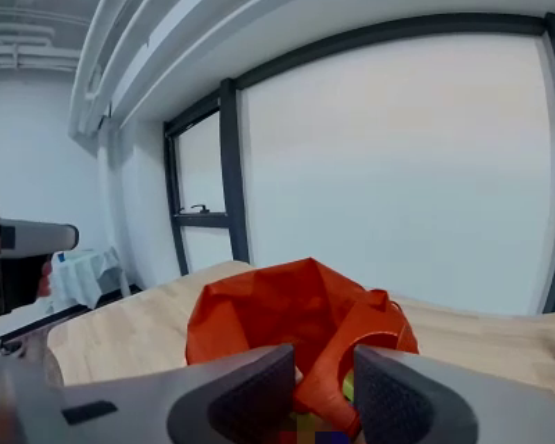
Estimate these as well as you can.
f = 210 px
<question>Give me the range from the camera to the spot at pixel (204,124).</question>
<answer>Approx. 151.6cm.</answer>
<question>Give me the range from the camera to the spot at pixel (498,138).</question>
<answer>Approx. 49.3cm.</answer>
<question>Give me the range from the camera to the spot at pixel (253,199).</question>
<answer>Approx. 133.2cm.</answer>
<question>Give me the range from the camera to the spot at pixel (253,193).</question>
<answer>Approx. 132.3cm.</answer>
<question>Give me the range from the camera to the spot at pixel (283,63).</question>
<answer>Approx. 98.7cm.</answer>
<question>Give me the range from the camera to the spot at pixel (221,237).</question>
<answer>Approx. 156.1cm.</answer>
